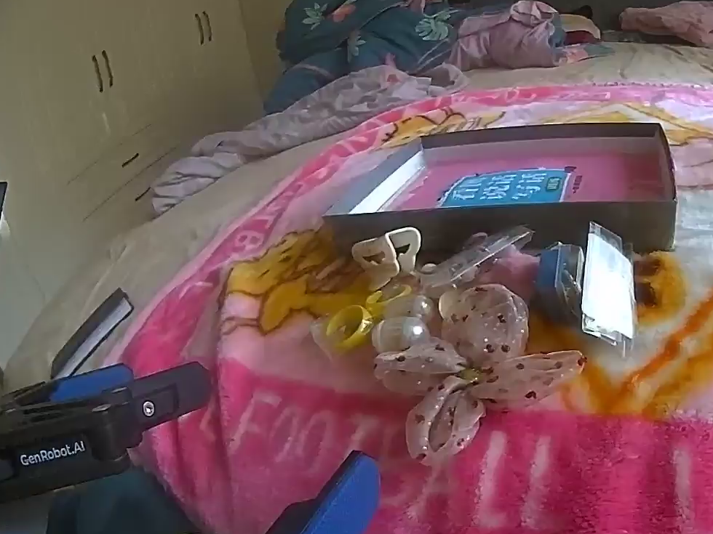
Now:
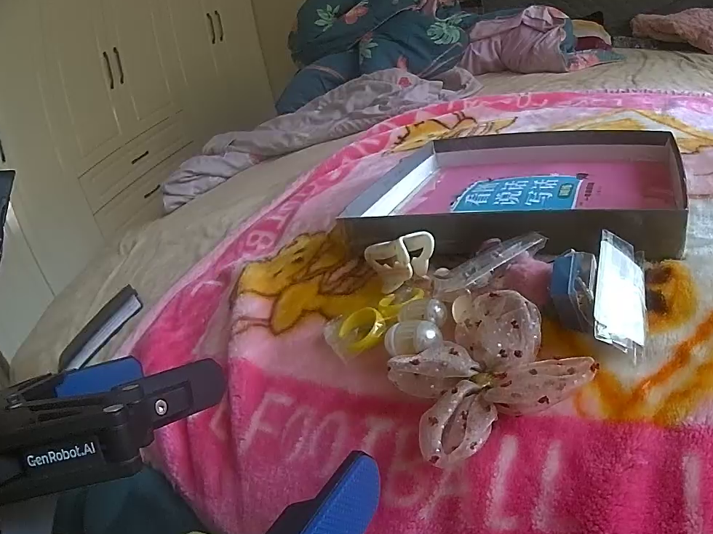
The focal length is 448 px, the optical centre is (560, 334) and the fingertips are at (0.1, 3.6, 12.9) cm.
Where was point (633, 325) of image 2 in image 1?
[621, 317]
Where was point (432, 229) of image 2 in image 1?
[419, 224]
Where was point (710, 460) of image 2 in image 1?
[700, 453]
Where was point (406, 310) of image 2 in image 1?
[392, 307]
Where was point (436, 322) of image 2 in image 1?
[422, 318]
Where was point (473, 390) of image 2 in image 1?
[459, 386]
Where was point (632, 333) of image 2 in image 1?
[621, 326]
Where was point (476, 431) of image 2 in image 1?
[463, 427]
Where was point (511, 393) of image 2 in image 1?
[498, 388]
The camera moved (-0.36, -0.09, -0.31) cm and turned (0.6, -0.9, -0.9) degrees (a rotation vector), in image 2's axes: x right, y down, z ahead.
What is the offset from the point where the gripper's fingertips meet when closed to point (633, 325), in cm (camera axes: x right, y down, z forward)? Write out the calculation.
In image 1: (621, 317)
Lens distortion: small
Corrected for the turn = (621, 317) rotated by (-0.6, 0.9, 0.9) degrees = (628, 323)
Shift in x = 628 - 633 = -5 px, too small to triangulate
Depth: about 26.2 cm
Right of the camera = (x - centre x) * depth / focal length = (633 - 560) * 26.2 / 448 = 4.3 cm
Down from the camera = (y - centre y) * depth / focal length = (325 - 334) * 26.2 / 448 = -0.5 cm
From the fingertips = (right, down, depth) - fingertips = (4.3, -0.5, 26.2) - (0.1, 3.6, 12.9) = (4.2, -4.1, 13.3) cm
Between the fingers? no
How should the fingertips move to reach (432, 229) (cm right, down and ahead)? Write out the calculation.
In image 1: (419, 224)
Lens distortion: small
Corrected for the turn = (419, 224) rotated by (-0.6, 0.9, 0.9) degrees = (429, 227)
Shift in x = 429 - 432 = -3 px, too small to triangulate
Depth: about 34.5 cm
Right of the camera: about -10.4 cm
Down from the camera: about -8.6 cm
From the fingertips = (right, down, depth) - fingertips = (-10.4, -8.6, 34.5) - (0.1, 3.6, 12.9) = (-10.5, -12.2, 21.6) cm
Between the fingers? no
